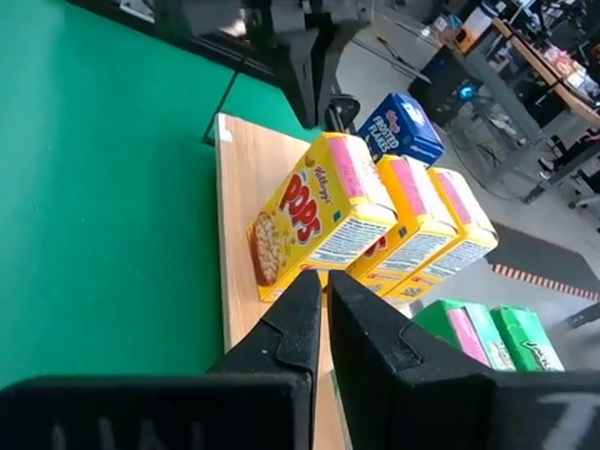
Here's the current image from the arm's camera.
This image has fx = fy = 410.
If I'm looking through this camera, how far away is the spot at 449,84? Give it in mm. 3485 mm
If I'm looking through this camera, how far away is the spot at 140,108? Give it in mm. 461 mm
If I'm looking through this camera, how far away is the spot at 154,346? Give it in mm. 300 mm
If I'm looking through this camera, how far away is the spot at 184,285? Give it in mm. 345 mm
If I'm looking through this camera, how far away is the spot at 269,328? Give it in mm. 71 mm
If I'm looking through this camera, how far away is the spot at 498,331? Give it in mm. 254 mm
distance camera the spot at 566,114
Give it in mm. 2918 mm
